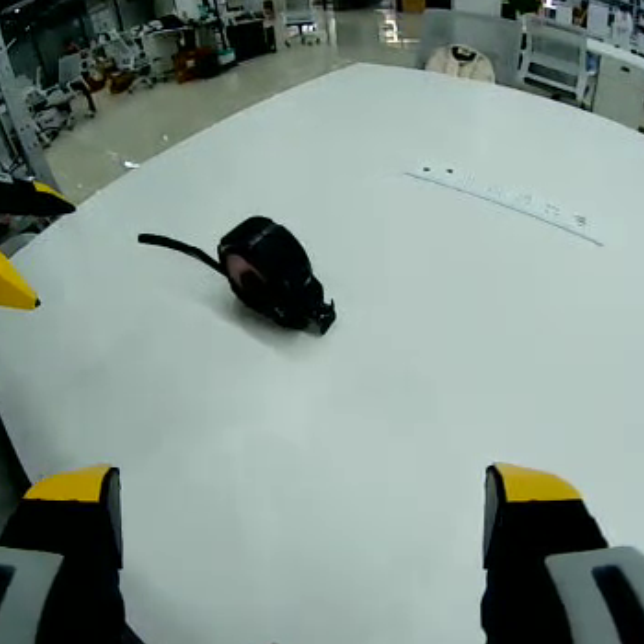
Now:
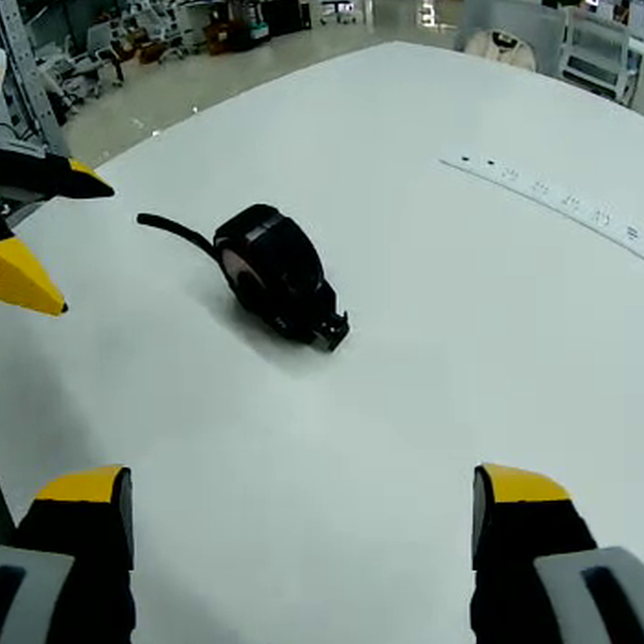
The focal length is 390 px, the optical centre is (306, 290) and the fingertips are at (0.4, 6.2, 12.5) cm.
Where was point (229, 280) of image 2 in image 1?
[231, 282]
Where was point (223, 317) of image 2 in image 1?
[226, 314]
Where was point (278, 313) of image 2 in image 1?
[276, 304]
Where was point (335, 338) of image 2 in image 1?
[325, 322]
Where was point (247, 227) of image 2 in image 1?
[248, 234]
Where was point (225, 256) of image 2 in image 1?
[229, 260]
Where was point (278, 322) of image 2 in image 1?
[277, 312]
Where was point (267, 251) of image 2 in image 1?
[265, 253]
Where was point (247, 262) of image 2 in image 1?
[250, 262]
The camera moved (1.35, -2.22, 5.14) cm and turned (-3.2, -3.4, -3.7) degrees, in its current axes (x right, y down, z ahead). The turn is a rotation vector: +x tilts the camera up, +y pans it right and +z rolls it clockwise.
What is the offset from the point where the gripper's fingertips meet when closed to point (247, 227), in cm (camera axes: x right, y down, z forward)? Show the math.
In image 1: (248, 234)
Lens distortion: small
With the camera's turn undone = (248, 234) rotated by (3.2, 3.4, 3.7) degrees = (275, 209)
Disparity in x = 275 − 247 = 28 px
Pixels from centre = 275 − 306 = -31 px
Depth = (focal length × move right − pixels from centre × move ahead) / disparity = (390 × 1.35 − (-31) × 5.14) / 28 = (526.5 − (-159.34)) / 28 = 685.84 / 28 = 24.5 cm
Right of the camera = (x − centre x) × depth / focal length = (247 − 306) × 24.5 / 390 = -3.7 cm
Down from the camera = (y − centre y) × depth / focal length = (227 − 290) × 24.5 / 390 = -4.0 cm
Offset = (right, down, depth) − fingertips = (-3.7, -4.0, 24.5) − (0.4, 6.2, 12.5) = (-4.1, -10.2, 12.0) cm
Would the fingertips close on that exact spot? no
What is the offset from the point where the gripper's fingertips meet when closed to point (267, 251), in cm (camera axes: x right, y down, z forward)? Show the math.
In image 1: (265, 253)
Lens distortion: small
With the camera's turn undone = (265, 253) rotated by (3.2, 3.4, 3.7) degrees = (291, 229)
Disparity in x = 291 − 267 = 24 px
Pixels from centre = 291 − 306 = -15 px
Depth = (focal length × move right − pixels from centre × move ahead) / disparity = (390 × 1.35 − (-15) × 5.14) / 24 = (526.5 − (-77.1)) / 24 = 603.6 / 24 = 25.2 cm
Right of the camera = (x − centre x) × depth / focal length = (267 − 306) × 25.2 / 390 = -2.5 cm
Down from the camera = (y − centre y) × depth / focal length = (251 − 290) × 25.2 / 390 = -2.5 cm
Offset = (right, down, depth) − fingertips = (-2.5, -2.5, 25.2) − (0.4, 6.2, 12.5) = (-2.9, -8.7, 12.7) cm
Would the fingertips close on that exact spot? no
